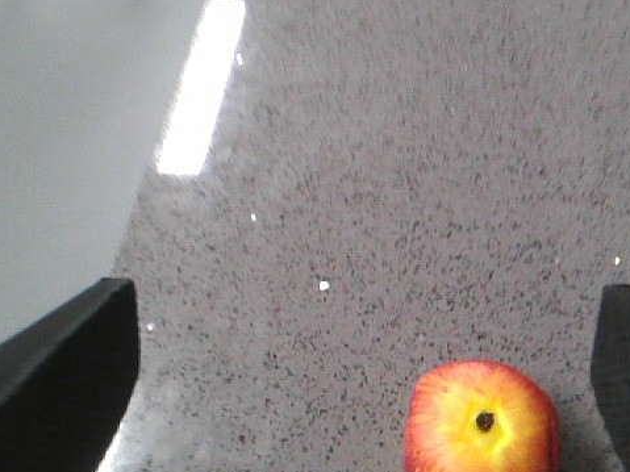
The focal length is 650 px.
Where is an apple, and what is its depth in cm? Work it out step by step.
Position in the image: (483, 437)
Endpoints: (405, 431), (558, 431)
Span in pixels = 558 - 405 = 153 px
Physical span ≈ 6.2 cm
Depth = focal length · physical span / span in pixels = 650 · 6.2 / 153 = 26.3 cm
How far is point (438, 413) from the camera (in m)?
0.27
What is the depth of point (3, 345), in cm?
9.2
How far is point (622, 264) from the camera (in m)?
0.37
